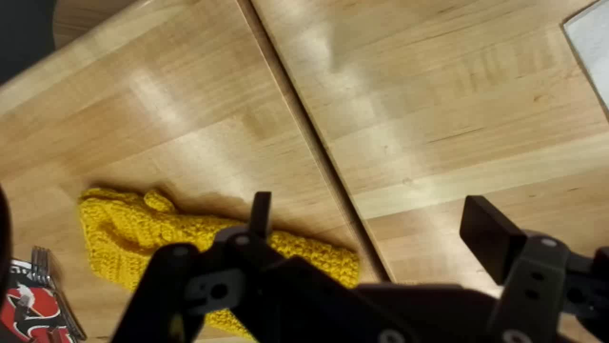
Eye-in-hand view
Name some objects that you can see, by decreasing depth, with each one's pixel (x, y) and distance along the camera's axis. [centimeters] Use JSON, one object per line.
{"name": "metal fork", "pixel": [42, 272], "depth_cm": 43.9}
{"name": "yellow knitted cloth", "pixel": [122, 231], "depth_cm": 34.4}

